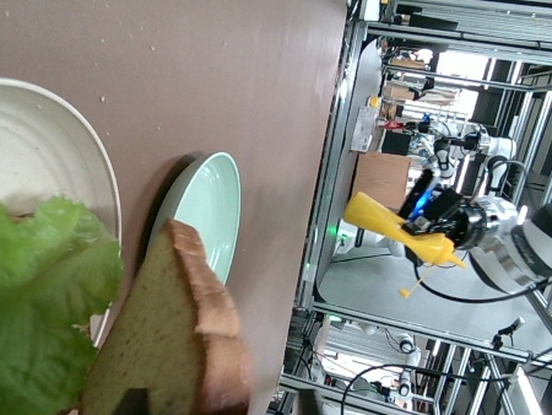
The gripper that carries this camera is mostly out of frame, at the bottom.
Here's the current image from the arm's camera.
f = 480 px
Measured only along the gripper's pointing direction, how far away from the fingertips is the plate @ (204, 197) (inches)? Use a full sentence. The forward offset of the plate @ (204, 197) from the gripper's fingertips along the gripper's axis is 13.1 inches.
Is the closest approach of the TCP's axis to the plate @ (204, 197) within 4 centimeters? No
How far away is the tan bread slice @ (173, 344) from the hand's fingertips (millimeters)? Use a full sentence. Measured from the fingertips, the tan bread slice @ (173, 344) is 32 millimeters away.
